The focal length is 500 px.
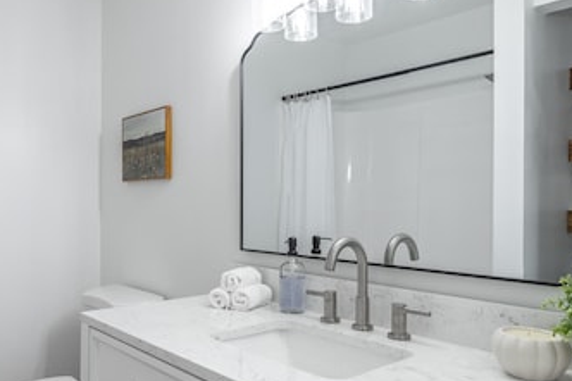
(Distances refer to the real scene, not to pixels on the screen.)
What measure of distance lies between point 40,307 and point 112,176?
0.75 m

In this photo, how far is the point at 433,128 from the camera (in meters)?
1.33

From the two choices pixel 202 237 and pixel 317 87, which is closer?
pixel 317 87

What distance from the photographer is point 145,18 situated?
2314mm

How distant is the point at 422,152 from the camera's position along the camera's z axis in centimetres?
134

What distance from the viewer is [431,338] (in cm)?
126

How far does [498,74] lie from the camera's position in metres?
1.22

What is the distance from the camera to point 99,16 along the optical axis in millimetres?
2634

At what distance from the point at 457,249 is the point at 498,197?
155 millimetres

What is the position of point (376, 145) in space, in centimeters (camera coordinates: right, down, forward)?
(24, -12, 144)

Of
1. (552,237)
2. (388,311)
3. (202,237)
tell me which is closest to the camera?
(552,237)

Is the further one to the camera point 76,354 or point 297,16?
point 76,354

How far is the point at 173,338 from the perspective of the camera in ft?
3.89

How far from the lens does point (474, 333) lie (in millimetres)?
1200

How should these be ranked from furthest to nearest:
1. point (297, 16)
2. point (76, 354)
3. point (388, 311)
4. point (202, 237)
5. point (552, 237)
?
point (76, 354) → point (202, 237) → point (297, 16) → point (388, 311) → point (552, 237)

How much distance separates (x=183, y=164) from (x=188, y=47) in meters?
0.48

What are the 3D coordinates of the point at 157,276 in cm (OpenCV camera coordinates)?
(-58, 39, 219)

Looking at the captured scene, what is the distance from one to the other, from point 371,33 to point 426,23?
0.16m

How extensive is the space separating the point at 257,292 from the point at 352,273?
30cm

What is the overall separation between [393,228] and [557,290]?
1.31 ft

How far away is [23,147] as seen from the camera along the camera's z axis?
2.31 m

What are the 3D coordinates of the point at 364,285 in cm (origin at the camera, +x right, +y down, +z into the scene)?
(20, 25, 134)
